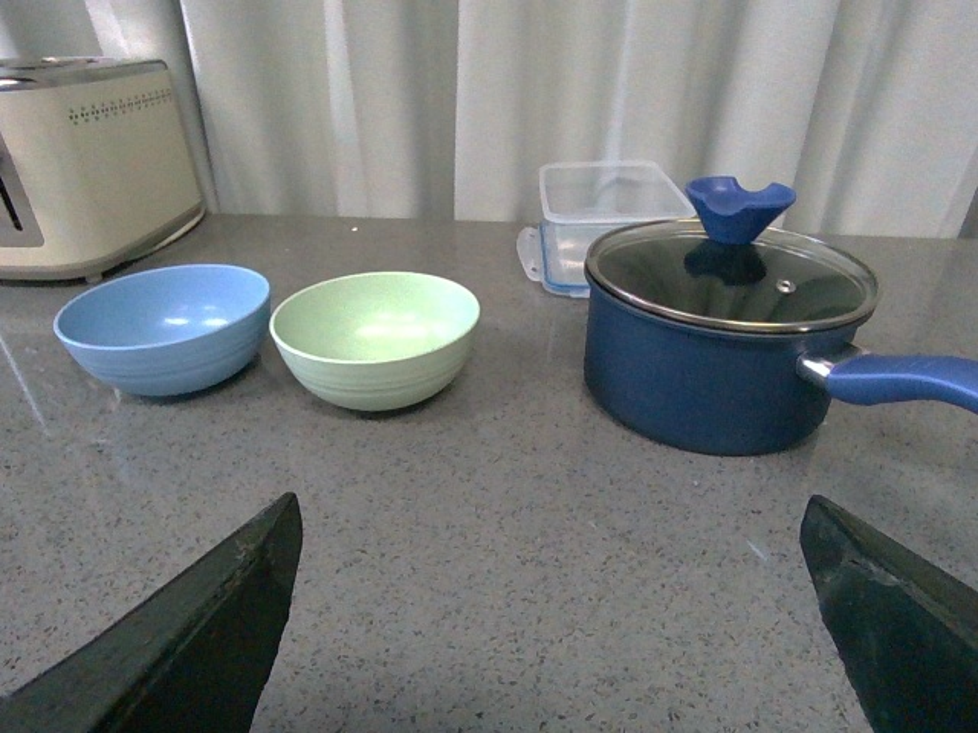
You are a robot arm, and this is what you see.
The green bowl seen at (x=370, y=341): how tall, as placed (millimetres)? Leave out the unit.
54
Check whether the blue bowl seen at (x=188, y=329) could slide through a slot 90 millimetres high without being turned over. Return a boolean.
True
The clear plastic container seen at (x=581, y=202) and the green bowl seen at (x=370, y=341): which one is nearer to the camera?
green bowl
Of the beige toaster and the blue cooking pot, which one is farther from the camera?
beige toaster
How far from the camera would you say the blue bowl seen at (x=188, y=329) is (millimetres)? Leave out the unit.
451
